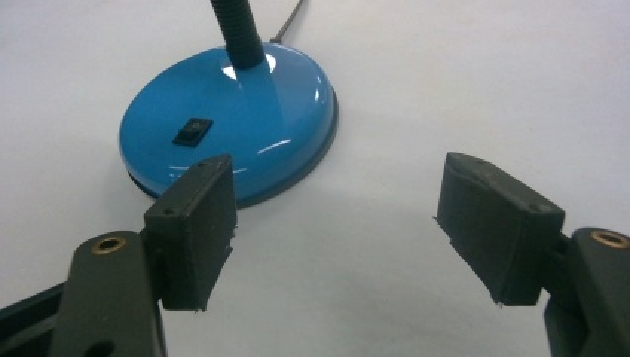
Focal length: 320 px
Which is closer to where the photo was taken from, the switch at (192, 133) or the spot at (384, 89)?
Between the spot at (384, 89) and the switch at (192, 133), the nearer to the camera turns out to be the switch at (192, 133).
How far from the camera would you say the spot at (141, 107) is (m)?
The distance from the camera to the spot at (141, 107) comes out to 0.21 m.
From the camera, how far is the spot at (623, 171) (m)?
Seen from the camera, the spot at (623, 171) lies at a depth of 0.16 m.
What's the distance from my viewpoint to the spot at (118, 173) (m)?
The spot at (118, 173) sits 0.21 m from the camera.
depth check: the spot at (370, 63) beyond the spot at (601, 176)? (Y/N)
Y
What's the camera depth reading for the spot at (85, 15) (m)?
The distance from the camera to the spot at (85, 15) comes out to 0.39 m.
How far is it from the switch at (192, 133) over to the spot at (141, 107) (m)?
The vector from the switch at (192, 133) to the spot at (141, 107) has a length of 0.05 m.
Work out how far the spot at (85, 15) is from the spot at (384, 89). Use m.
As the crow flies, the spot at (85, 15) to the spot at (384, 89) is 0.39 m.
